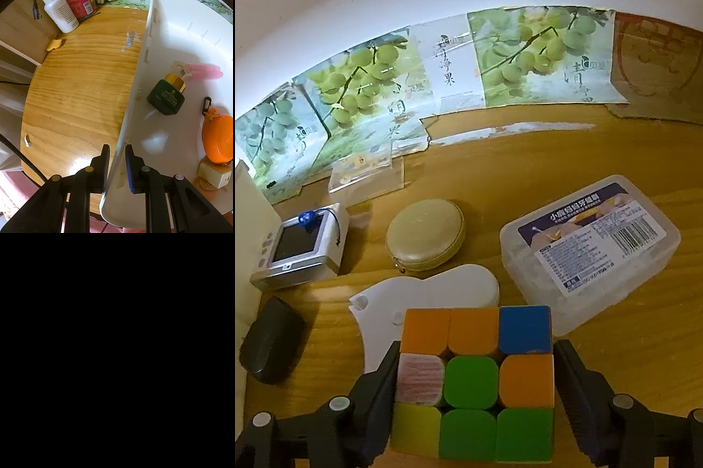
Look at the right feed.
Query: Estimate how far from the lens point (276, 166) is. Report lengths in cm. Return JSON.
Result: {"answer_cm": 34.5}
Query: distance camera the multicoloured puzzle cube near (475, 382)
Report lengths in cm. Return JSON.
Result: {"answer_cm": 8.2}
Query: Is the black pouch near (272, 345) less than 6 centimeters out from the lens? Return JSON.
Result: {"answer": false}
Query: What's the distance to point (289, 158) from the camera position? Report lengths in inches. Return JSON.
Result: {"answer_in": 13.5}
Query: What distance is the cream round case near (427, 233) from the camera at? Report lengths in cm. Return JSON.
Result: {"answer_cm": 17.8}
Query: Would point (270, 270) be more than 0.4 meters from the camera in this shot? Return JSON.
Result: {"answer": false}
